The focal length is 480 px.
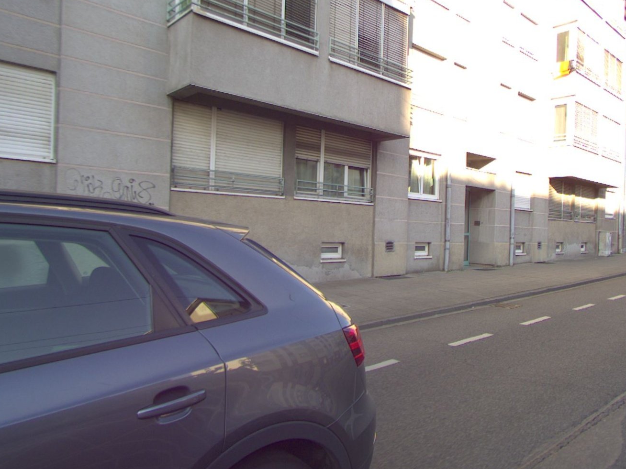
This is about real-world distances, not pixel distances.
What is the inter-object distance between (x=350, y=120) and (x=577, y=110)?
12483 millimetres

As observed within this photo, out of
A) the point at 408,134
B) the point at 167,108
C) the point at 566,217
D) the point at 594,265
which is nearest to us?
the point at 167,108

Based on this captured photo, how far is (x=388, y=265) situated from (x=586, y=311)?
484cm

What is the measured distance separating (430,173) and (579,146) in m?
7.77

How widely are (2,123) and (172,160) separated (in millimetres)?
2551

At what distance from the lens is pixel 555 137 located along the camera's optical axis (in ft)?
59.9

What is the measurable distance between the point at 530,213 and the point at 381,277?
29.0 ft

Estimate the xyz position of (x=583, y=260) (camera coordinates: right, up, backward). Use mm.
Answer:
(10092, -945, -17772)

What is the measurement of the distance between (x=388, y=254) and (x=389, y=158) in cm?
234

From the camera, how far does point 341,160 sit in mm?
11163

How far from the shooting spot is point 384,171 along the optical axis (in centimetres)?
1192

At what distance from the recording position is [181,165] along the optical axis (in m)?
8.42

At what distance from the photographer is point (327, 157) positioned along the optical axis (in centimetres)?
1080

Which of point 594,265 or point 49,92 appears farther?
point 594,265

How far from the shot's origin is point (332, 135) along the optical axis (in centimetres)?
1093

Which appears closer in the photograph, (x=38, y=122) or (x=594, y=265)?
(x=38, y=122)

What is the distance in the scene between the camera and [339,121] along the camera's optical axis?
9910mm

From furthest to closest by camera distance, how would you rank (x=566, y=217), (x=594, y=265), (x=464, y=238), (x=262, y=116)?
(x=566, y=217)
(x=594, y=265)
(x=464, y=238)
(x=262, y=116)

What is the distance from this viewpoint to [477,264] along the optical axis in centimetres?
1605

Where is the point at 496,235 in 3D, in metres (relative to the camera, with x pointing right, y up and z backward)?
(6.10, -0.02, -15.77)

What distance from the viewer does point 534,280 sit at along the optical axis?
11.9 meters

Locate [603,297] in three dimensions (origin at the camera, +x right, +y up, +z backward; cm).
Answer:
(601, -124, -987)

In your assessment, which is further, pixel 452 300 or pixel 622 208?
pixel 622 208
